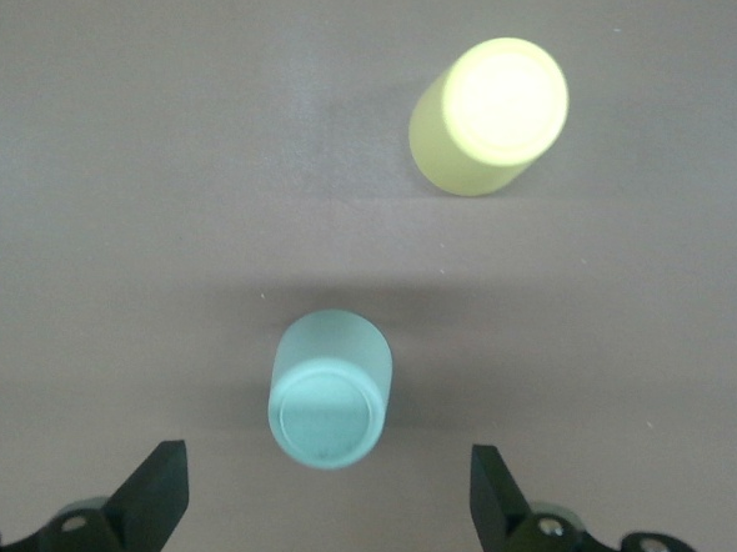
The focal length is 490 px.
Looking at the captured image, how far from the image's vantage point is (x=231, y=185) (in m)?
0.299

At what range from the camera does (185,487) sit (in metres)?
0.148

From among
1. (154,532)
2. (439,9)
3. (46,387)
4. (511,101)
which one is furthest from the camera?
(46,387)

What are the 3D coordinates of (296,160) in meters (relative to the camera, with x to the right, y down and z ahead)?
(-0.044, -0.071, 0.297)

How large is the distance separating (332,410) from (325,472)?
0.114 metres

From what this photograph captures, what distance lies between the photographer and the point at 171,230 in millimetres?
302

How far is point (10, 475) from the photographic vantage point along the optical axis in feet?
1.049

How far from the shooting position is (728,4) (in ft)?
0.935

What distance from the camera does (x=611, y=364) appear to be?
308 mm

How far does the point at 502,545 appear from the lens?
4.40 inches

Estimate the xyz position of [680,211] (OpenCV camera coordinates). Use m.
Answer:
(0.193, -0.040, 0.298)

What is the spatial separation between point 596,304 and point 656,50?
6.14 inches

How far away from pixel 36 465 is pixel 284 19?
1.085 ft

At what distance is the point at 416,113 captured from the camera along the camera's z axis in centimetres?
27.5

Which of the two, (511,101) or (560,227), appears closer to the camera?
(511,101)

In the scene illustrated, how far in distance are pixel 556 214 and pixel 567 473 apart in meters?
0.170

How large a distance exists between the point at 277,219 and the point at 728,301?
288 mm

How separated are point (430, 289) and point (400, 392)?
0.070 meters

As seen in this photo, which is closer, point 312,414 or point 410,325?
point 312,414

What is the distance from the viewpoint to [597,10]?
0.286 meters

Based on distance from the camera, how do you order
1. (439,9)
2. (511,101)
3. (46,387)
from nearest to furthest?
1. (511,101)
2. (439,9)
3. (46,387)

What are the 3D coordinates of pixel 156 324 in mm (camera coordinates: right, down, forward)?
(-136, 31, 308)
